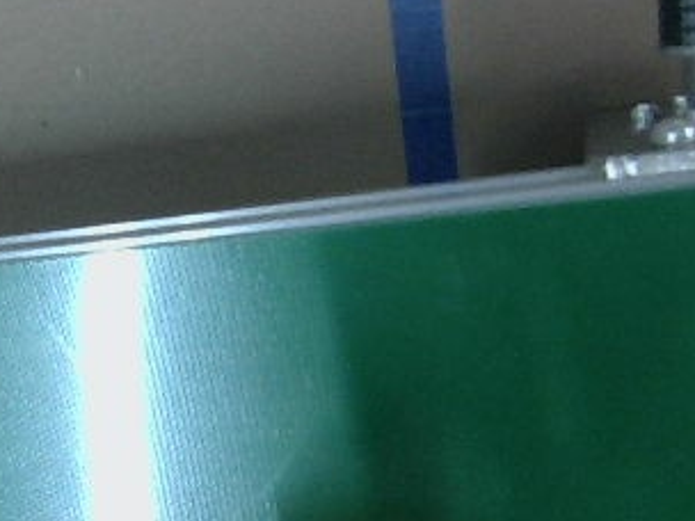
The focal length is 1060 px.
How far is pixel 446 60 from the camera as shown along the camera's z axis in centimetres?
20.7

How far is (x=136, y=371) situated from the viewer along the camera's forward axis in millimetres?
160

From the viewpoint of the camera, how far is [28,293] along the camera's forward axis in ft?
0.53

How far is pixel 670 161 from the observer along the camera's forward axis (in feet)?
0.46

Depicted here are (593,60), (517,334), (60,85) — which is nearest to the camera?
(517,334)

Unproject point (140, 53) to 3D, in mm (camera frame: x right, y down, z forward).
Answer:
(-43, -42, 218)

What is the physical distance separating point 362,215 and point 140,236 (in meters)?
0.03

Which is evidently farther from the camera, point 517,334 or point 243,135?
point 243,135

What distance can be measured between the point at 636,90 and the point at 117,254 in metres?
0.10

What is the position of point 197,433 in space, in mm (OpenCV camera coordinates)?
(-23, 27, 160)

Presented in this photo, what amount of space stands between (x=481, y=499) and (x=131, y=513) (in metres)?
0.06

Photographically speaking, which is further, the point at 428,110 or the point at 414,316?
the point at 428,110

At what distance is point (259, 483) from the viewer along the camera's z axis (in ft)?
0.53

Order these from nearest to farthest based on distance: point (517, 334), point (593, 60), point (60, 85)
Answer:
point (517, 334) < point (593, 60) < point (60, 85)

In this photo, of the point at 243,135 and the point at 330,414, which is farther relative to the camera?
the point at 243,135

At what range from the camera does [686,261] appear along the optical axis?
141mm

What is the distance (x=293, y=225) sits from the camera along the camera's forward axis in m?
0.15

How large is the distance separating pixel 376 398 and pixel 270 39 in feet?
0.29

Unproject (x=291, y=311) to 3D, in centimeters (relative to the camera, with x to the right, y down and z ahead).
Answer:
(-0.8, 0.7, 15.3)

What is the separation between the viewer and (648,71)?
0.657 feet

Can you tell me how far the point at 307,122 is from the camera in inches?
8.44

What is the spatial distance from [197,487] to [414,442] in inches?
1.39

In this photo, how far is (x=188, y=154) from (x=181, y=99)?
1.1cm
